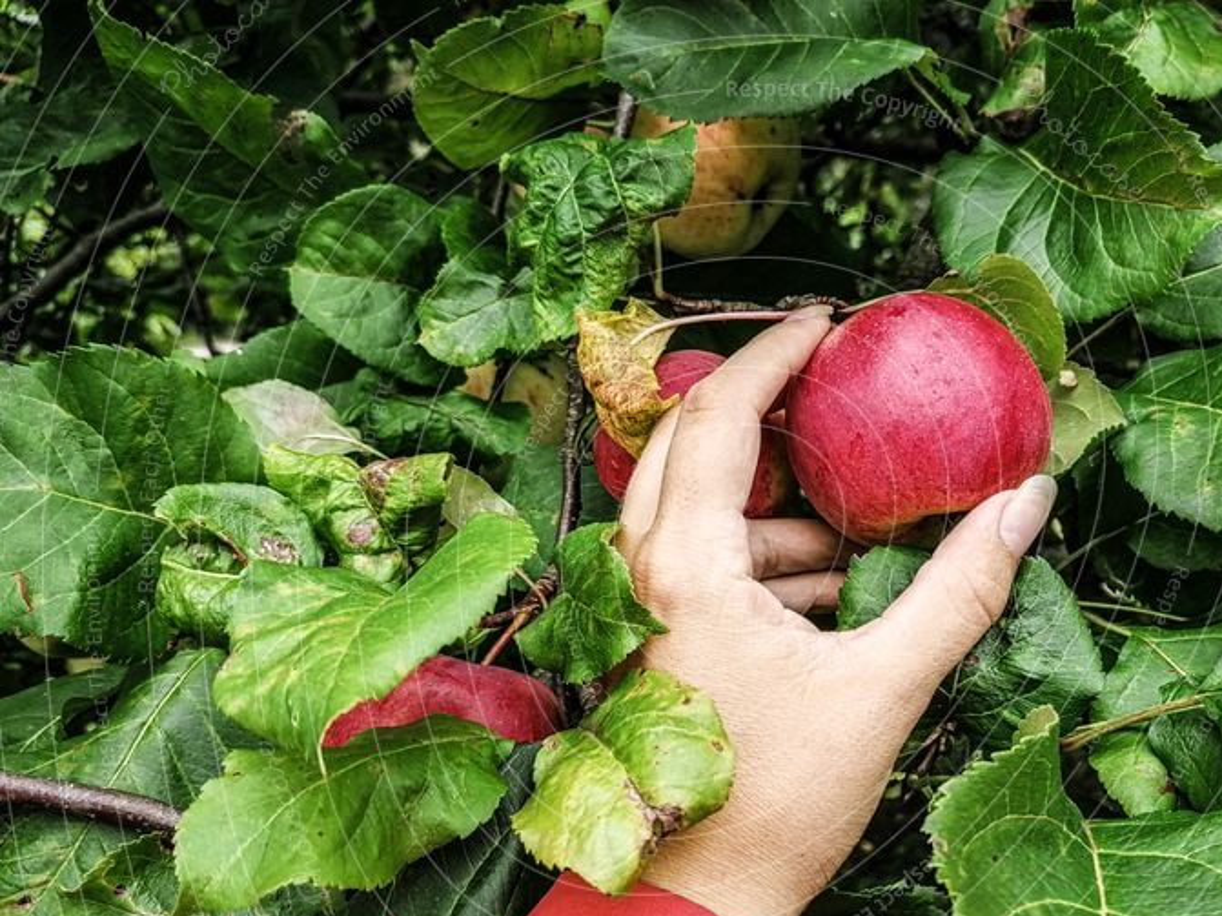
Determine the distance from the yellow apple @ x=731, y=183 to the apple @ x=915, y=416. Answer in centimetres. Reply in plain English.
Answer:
Measured point to point, the yellow apple @ x=731, y=183 and the apple @ x=915, y=416 are 12.9 cm apart.
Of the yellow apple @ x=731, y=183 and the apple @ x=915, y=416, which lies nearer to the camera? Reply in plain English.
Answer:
Comparing how far the yellow apple @ x=731, y=183 and the apple @ x=915, y=416 are from the camera, the nearer is the apple.
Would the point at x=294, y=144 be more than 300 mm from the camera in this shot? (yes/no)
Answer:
yes
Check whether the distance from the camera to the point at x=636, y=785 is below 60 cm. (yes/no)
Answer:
yes
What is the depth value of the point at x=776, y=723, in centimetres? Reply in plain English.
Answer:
The depth of the point at x=776, y=723 is 47.2 cm.
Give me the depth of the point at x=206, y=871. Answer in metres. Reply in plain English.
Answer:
From the viewpoint of this photo, the point at x=206, y=871 is 0.444 m away.
